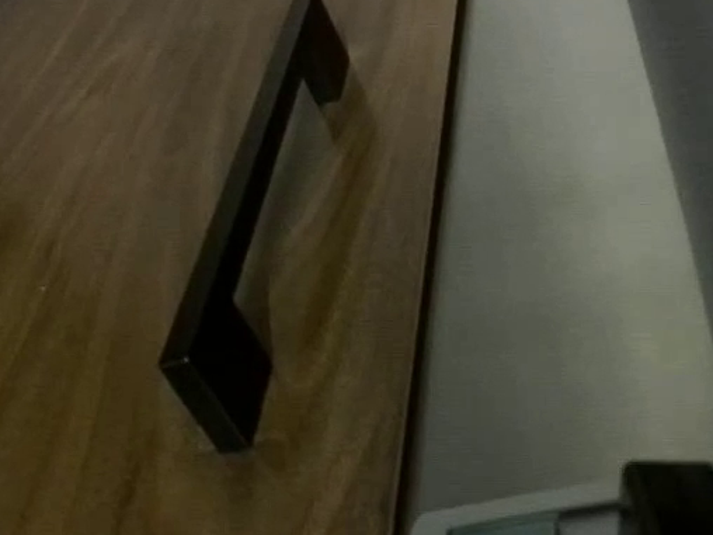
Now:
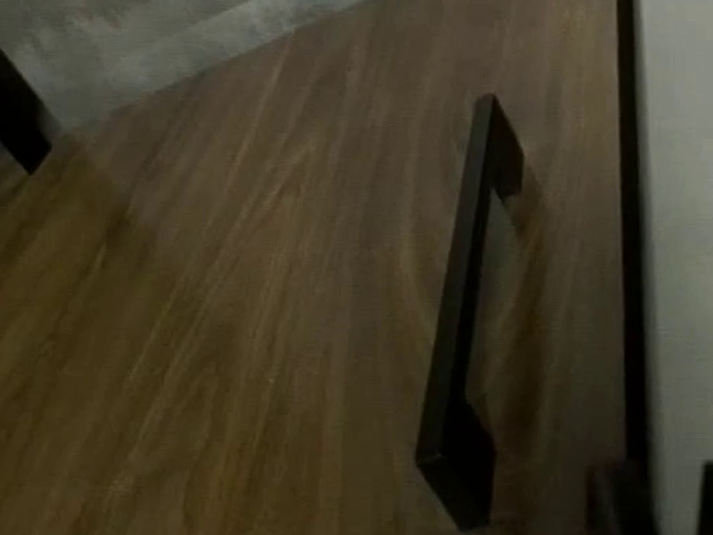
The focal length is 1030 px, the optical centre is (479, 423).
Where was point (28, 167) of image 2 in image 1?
out of view
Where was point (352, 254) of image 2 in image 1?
[153, 158]
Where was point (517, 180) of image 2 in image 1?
[338, 85]
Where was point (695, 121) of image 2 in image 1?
[523, 24]
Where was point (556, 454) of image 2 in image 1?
[336, 371]
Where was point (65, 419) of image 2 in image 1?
out of view
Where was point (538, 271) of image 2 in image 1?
[346, 180]
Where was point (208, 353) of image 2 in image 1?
out of view
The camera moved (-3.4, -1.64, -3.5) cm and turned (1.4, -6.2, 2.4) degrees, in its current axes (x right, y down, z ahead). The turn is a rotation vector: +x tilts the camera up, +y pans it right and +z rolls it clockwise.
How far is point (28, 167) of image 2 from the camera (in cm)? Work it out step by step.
Same point in image 1: out of view, so can't triangulate
Depth ~ 84.7 cm
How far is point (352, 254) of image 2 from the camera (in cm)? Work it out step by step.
Same point in image 1: (153, 158)
Lens distortion: small
Corrected for the turn = (153, 158) rotated by (-1.4, 6.2, -2.4) degrees = (264, 203)
Disparity in x = 264 - 352 = -88 px
Pixels from centre = 264 - 479 = -215 px
Depth = (focal length * move right - pixels from centre * move ahead) / disparity = (1030 * (-3.4) - (-215) * (-3.5)) / (-88) = (-3502 - 752.5) / (-88) = -4254.5 / (-88) = 48.3 cm
